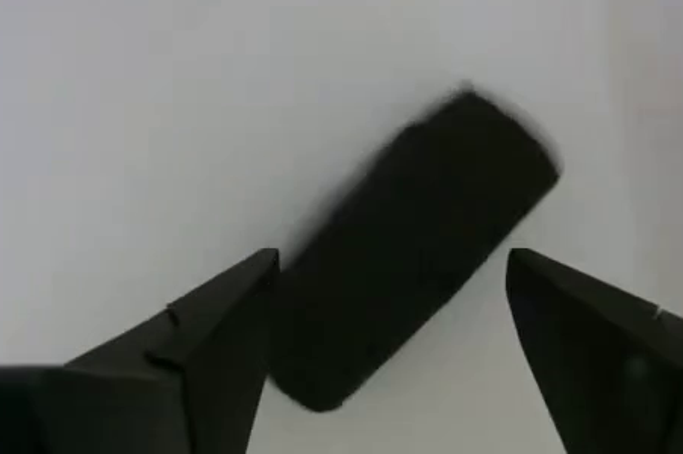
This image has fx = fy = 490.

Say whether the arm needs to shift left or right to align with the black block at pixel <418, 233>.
right

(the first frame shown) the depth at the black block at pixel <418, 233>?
approximately 150 millimeters

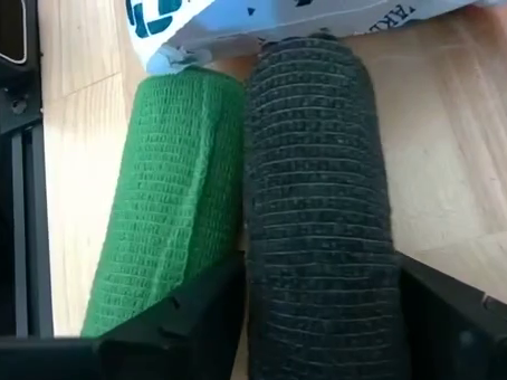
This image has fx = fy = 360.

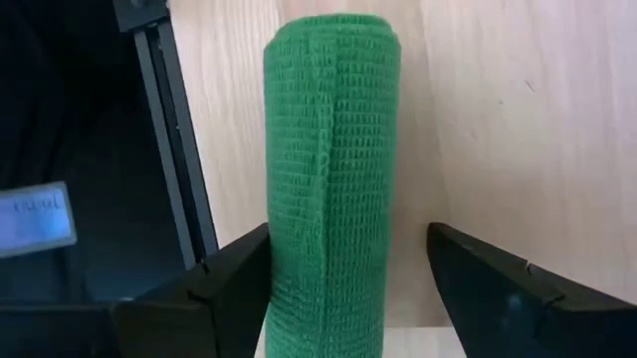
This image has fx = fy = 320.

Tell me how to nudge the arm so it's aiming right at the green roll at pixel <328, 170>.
left: 8 millimeters; up: 31 millimeters

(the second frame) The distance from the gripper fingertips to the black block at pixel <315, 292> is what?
approximately 29 millimeters

